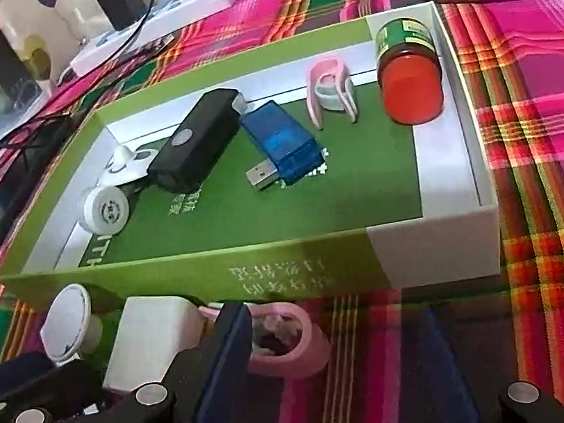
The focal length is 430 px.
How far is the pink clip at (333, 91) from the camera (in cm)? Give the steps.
True span: about 2.4 cm
Edges: (307, 96), (352, 88)
Span in the image = sqrt((352 - 307)^2 + (96 - 88)^2) = 46 px
Distance from the camera = focal length * true span / span in the image = 430 * 2.4 / 46 = 22.4 cm
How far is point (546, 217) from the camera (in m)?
0.14
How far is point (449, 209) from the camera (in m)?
0.16
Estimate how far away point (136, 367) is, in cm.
13.3
